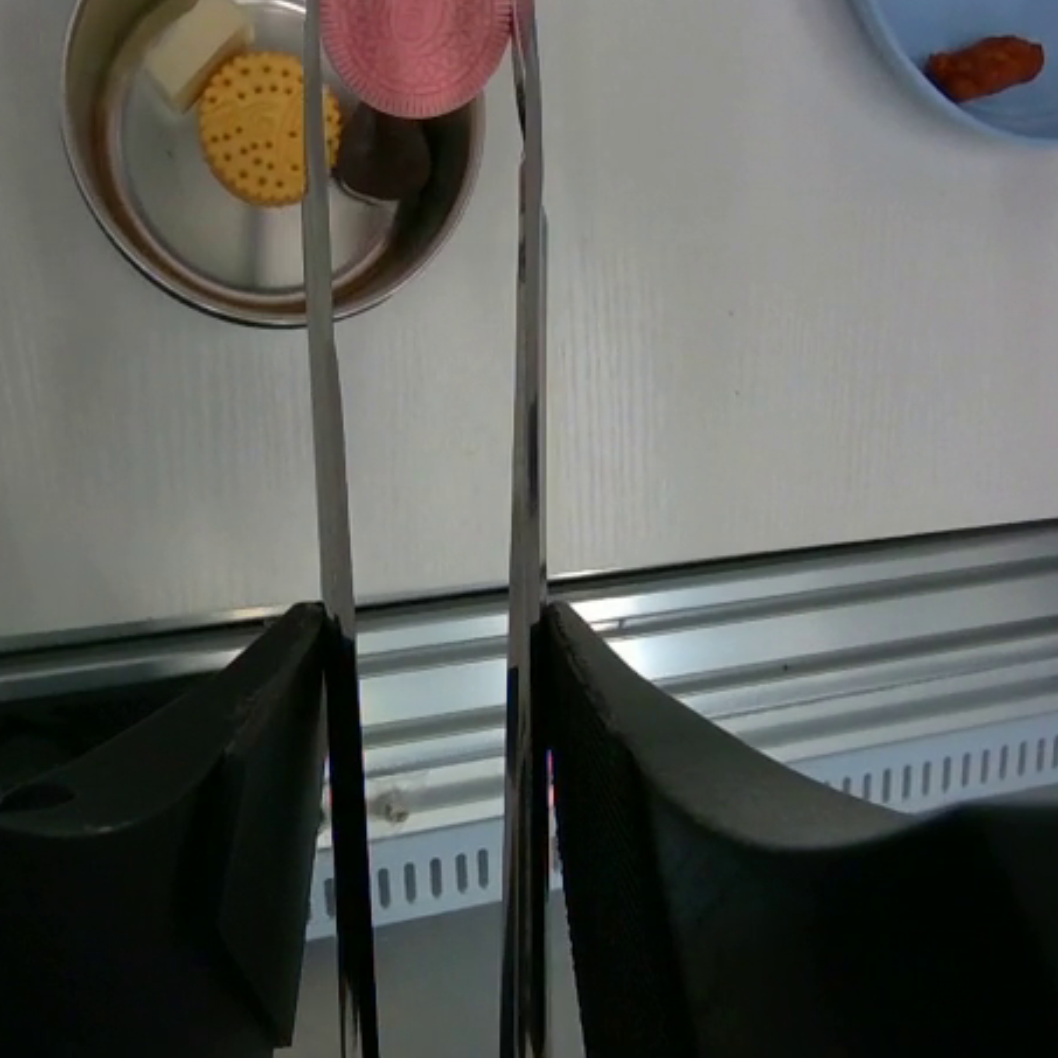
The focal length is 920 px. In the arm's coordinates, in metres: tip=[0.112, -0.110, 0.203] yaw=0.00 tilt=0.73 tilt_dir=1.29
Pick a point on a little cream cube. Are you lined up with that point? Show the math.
Little cream cube: pixel (199, 43)
Going straight down, the gripper lands at: (311, 471)
Error right in the image ≈ -0.033 m
Error up in the image ≈ 0.138 m
Image right, in the arm's axes = (cos(yaw), sin(yaw)) = (cos(0.00), sin(0.00)) = (1.000, 0.000)
Image up, in the arm's axes = (-sin(yaw), cos(yaw)) = (0.000, 1.000)
Move = error right × image right + error up × image up = -0.033 × (1.000, 0.000) + 0.138 × (0.000, 1.000) = (-0.033, 0.138) m
New position = tip + move = (0.112, -0.110) + (-0.033, 0.138) = (0.079, 0.028) m
Length of the move = √((-0.033)² + 0.138²) = 0.142 m
Lined up (within 0.02 m)? 0.142 ≥ 0.02, so no
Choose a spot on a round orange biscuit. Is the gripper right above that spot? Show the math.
Round orange biscuit: pixel (255, 129)
Going straight down, the gripper lands at: (311, 471)
Error right in the image ≈ -0.016 m
Error up in the image ≈ 0.114 m
Image right, in the arm's axes = (cos(yaw), sin(yaw)) = (cos(0.00), sin(0.00)) = (1.000, 0.000)
Image up, in the arm's axes = (-sin(yaw), cos(yaw)) = (0.000, 1.000)
Move = error right × image right + error up × image up = -0.016 × (1.000, 0.000) + 0.114 × (0.000, 1.000) = (-0.016, 0.114) m
New position = tip + move = (0.112, -0.110) + (-0.016, 0.114) = (0.096, 0.004) m
Length of the move = √((-0.016)² + 0.114²) = 0.115 m
Lined up (within 0.02 m)? 0.115 ≥ 0.02, so no
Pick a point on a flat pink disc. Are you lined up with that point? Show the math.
Flat pink disc: pixel (414, 24)
Going straight down, the gripper lands at: (311, 471)
Error right in the image ≈ 0.013 m
Error up in the image ≈ 0.114 m
Image right, in the arm's axes = (cos(yaw), sin(yaw)) = (cos(0.00), sin(0.00)) = (1.000, 0.000)
Image up, in the arm's axes = (-sin(yaw), cos(yaw)) = (0.000, 1.000)
Move = error right × image right + error up × image up = 0.013 × (1.000, 0.000) + 0.114 × (0.000, 1.000) = (0.013, 0.114) m
New position = tip + move = (0.112, -0.110) + (0.013, 0.114) = (0.125, 0.004) m
Length of the move = √(0.013² + 0.114²) = 0.115 m
Lined up (within 0.02 m)? 0.115 ≥ 0.02, so no
